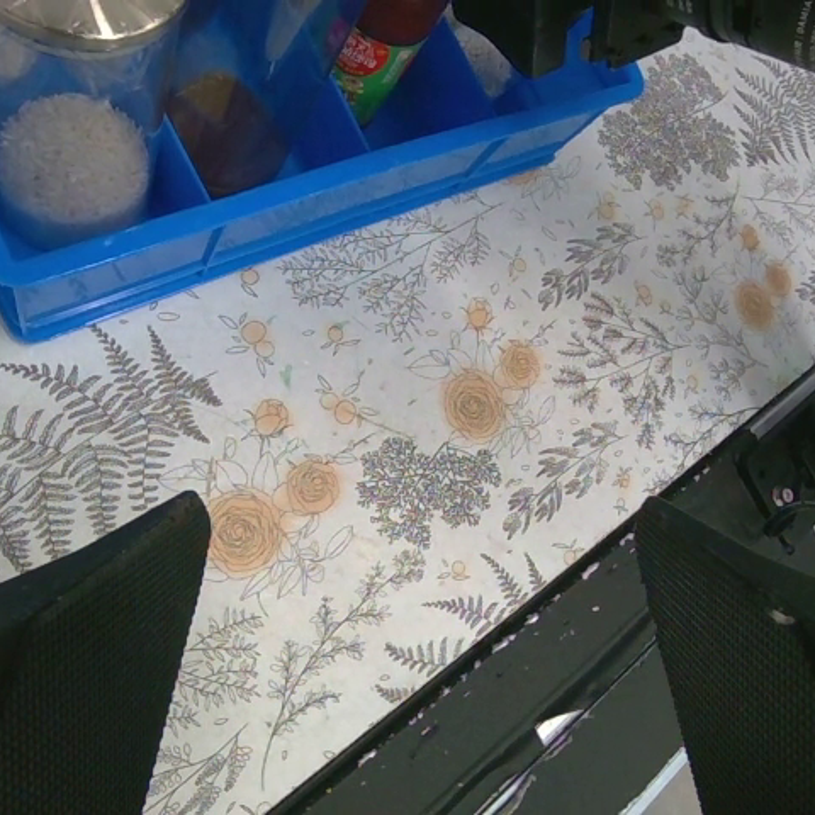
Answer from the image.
would 300 mm of forward travel leave the gripper short of the shaker near 63,58
True or false?
Answer:
false
Left or right: where is the shaker near 63,58 relative to the jaws?
Answer:
left
distance left right from fingers to the tray near 449,140 in millimetres?
Answer:
right by 8
Distance of the tray near 449,140 from the lens in millimetres? Digits only.
Answer:
337
